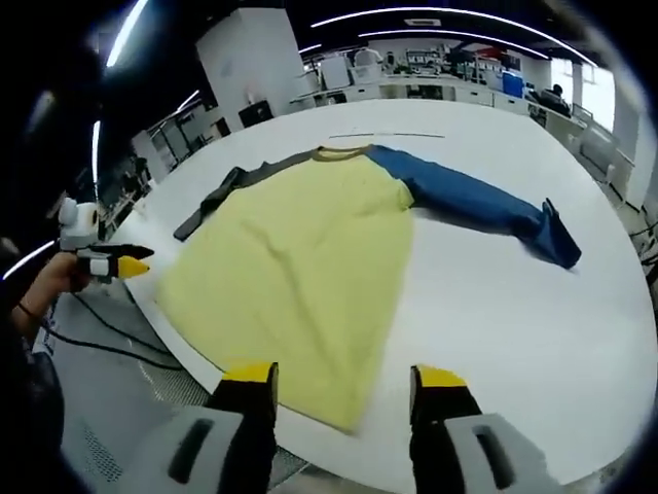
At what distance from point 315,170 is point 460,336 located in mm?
350

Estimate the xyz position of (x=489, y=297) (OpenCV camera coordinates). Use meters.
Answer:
(0.132, 0.028, 0.158)

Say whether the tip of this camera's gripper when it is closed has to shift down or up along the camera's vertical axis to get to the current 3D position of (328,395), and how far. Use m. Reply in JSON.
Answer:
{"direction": "down", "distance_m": 0.042}

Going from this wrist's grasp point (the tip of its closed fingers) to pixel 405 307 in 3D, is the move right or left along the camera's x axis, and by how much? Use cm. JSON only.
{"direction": "right", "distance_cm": 4.4}

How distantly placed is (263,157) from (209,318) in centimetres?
48.9

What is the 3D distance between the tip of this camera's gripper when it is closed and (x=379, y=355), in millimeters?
33

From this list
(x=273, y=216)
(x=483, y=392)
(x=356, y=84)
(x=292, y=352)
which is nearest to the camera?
(x=483, y=392)

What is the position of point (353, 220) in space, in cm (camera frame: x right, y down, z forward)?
(1.6, -5.4, 25.4)

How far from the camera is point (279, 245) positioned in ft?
0.827

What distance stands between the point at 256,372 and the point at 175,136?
683.6cm

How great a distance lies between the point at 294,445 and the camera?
0.121 m

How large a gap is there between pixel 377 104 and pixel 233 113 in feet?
8.310

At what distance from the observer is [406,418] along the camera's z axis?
0.120 meters

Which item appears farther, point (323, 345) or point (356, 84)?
point (356, 84)

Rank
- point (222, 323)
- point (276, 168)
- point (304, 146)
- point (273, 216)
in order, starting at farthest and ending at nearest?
point (304, 146), point (276, 168), point (273, 216), point (222, 323)

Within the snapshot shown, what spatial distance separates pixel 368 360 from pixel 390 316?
41 mm

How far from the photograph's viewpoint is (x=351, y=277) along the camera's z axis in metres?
0.202

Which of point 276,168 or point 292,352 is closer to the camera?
point 292,352

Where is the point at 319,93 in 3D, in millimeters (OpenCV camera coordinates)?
(-238, -1979, 1898)

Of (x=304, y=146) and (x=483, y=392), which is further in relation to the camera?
(x=304, y=146)

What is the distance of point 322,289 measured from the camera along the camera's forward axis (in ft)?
0.659

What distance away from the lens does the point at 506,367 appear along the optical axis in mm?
117

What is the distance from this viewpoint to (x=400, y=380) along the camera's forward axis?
0.138 metres

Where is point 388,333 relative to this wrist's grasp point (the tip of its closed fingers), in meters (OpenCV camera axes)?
(0.027, -0.002, 0.035)

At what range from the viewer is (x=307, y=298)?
19.8cm

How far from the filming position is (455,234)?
21.1 centimetres

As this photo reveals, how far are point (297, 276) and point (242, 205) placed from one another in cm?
21.9
